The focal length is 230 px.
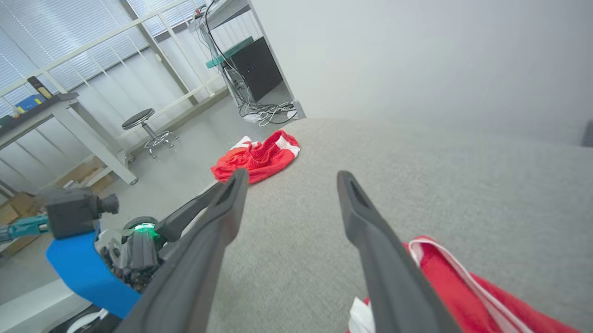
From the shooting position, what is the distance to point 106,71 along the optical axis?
2.25m

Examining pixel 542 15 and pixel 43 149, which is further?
pixel 43 149

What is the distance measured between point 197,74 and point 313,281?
3.02m

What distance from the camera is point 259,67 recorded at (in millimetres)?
2119

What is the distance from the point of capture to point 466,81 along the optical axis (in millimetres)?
532

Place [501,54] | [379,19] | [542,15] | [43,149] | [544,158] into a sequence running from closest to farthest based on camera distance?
[544,158] → [542,15] → [501,54] → [379,19] → [43,149]

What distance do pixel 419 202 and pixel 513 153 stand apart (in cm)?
14.7

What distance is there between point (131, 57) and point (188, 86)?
2.035ft

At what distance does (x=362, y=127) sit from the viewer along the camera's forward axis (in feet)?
1.58

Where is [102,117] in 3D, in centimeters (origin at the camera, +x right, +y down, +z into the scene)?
(-202.5, -48.1, 231.0)

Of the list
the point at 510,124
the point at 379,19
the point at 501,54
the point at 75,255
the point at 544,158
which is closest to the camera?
the point at 75,255

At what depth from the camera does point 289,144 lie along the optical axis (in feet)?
1.59

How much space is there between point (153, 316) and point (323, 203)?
29.3 centimetres

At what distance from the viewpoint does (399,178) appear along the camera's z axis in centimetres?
31.8

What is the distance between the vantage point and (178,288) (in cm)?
5.8

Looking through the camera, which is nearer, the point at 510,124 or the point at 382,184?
the point at 382,184

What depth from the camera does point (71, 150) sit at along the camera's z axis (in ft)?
7.23

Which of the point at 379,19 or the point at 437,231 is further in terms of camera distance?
the point at 379,19

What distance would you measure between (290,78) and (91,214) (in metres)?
1.00

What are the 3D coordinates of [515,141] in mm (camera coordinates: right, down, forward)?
(306, -30, 304)

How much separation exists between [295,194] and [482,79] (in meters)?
0.51

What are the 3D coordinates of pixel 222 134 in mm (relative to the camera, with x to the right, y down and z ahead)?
(-681, -273, 2103)

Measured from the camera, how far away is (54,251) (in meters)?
0.15
